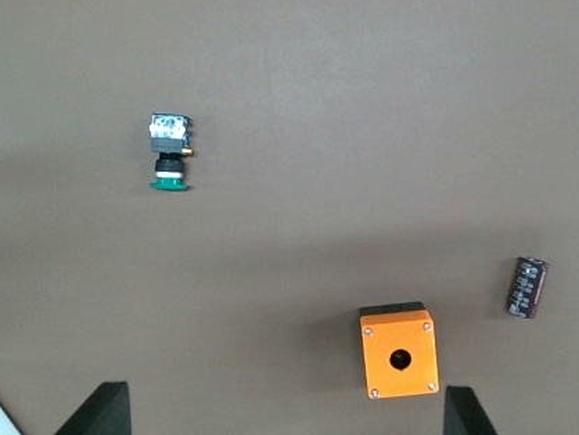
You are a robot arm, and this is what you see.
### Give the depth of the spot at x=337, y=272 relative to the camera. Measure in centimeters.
Approximately 59.5 cm.

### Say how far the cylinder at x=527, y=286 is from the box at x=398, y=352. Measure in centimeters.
Approximately 15.6 cm.

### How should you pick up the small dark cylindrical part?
Grip it gently across its rounded sides, without squeezing hard, so it doesn't roll or get dented.

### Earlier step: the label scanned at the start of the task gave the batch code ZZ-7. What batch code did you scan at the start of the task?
Batch code ZZ-7.

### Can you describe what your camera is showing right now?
I'm looking down at a plain grey surface with a push-button switch, a boxy housing with a round hole in it and a small dark cylindrical component, with my gripper's dark fingertips at the bottom edge.

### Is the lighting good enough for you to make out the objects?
Yes, the light is soft and fairly even, with only faint shadows, and the objects are clear enough to make out.

